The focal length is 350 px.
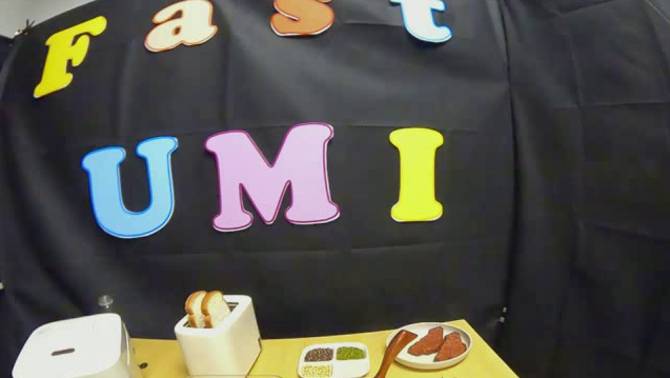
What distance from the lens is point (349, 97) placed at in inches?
37.50

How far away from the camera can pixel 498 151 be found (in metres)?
1.036

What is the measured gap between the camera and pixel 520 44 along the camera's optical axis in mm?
1008

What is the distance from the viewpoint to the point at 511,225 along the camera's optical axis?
1046 mm

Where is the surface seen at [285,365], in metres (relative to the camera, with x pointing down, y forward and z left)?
(0.442, 0.656, 0.118)

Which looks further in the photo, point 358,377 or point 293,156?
point 293,156

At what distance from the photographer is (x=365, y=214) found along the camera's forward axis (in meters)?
0.956

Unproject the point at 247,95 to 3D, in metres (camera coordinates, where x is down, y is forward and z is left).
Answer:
(-0.303, 0.899, 0.244)

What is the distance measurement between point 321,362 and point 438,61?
1.044 m

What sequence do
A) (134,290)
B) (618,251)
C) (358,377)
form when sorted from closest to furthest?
(358,377), (618,251), (134,290)

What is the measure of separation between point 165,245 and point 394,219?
66.8 cm

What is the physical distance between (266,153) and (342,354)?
0.614 meters

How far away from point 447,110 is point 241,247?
2.548ft

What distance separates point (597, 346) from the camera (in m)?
0.641

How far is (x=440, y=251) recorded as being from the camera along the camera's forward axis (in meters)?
0.997

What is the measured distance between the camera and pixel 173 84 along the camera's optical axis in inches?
33.84

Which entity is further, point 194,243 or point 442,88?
point 442,88

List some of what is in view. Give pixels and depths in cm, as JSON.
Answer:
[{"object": "wooden spoon", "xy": [381, 373], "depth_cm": 43.9}]
